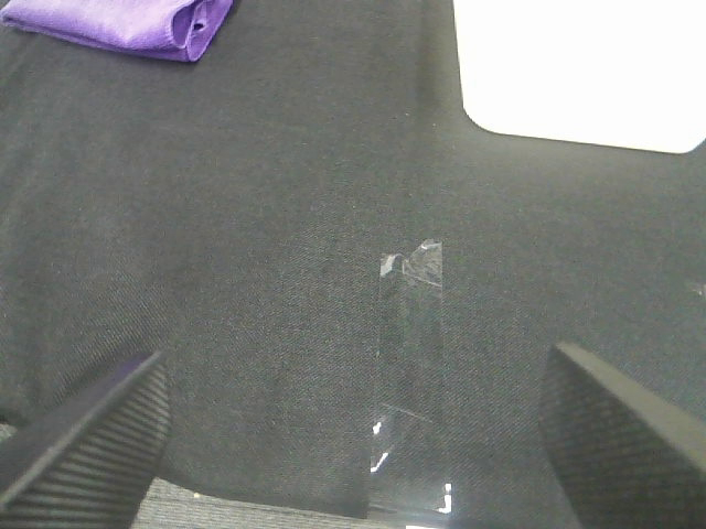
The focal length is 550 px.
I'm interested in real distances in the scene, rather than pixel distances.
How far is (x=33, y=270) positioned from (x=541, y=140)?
0.406 metres

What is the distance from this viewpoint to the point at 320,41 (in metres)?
0.523

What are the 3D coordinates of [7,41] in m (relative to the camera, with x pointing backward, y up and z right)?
(-0.480, 0.176, -0.298)

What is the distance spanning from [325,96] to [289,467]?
307mm

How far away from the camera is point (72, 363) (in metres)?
0.337

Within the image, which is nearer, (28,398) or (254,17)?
(28,398)

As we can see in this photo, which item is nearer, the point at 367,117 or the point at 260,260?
the point at 260,260

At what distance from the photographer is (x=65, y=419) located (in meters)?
0.088

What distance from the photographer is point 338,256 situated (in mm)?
399

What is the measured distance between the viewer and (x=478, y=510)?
0.319 meters

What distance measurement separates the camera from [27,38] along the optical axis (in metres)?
0.484

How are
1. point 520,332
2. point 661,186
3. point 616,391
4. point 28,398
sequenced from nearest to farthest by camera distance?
point 616,391 < point 28,398 < point 520,332 < point 661,186

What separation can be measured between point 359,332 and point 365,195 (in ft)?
0.379

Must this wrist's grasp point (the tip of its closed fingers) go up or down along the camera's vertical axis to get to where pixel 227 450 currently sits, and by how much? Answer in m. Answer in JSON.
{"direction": "down", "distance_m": 0.087}

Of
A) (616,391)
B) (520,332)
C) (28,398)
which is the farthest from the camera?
(520,332)

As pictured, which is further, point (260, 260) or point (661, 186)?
point (661, 186)

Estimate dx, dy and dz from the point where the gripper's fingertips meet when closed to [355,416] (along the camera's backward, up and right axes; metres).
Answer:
(-0.219, -0.074, 0.001)

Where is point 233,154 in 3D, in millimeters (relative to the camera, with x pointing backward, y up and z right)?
(-438, 72, -95)

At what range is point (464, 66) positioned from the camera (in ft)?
1.715

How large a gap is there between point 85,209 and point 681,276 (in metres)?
0.441

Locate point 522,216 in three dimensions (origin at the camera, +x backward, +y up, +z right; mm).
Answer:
(-437, 23, 134)

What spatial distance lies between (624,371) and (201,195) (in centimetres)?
32.3

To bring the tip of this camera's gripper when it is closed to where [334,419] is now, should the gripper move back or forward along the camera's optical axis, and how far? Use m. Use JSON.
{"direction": "forward", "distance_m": 0.217}

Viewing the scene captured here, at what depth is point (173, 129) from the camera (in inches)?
17.52

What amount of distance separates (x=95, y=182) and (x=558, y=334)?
350 millimetres

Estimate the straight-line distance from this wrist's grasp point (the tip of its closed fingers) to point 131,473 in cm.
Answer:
4.6

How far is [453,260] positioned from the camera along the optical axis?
0.407 metres
